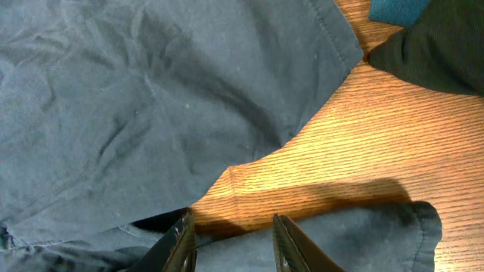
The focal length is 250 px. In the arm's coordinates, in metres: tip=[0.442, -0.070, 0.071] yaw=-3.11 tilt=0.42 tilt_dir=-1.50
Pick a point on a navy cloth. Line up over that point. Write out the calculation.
Navy cloth: at (397, 12)
Going straight down, the gripper lands at: (241, 183)
Error right in the image ≈ 0.099 m
Error up in the image ≈ 0.114 m
Image right, in the arm's axes = (cos(yaw), sin(yaw)) = (cos(-3.11), sin(-3.11)) = (-1.000, -0.032)
Image up, in the arm's axes = (-sin(yaw), cos(yaw)) = (0.032, -1.000)
Move = error right · image right + error up · image up = 0.099 · (-1.000, -0.032) + 0.114 · (0.032, -1.000) = (-0.095, -0.117) m
Goal = tip + move = (0.442, -0.070) + (-0.095, -0.117) = (0.347, -0.187) m
Length of the move = √((-0.095)² + (-0.117)²) = 0.151 m
Lined up already (within 0.02 m)? 0.151 ≥ 0.02, so no
